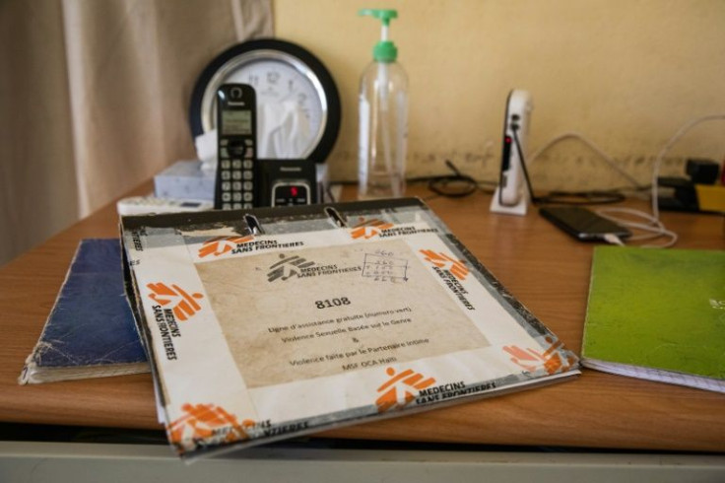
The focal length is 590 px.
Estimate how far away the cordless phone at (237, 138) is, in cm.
74.8
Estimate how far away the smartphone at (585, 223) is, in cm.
82.9
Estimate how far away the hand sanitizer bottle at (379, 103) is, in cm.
94.1
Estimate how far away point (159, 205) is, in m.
0.79
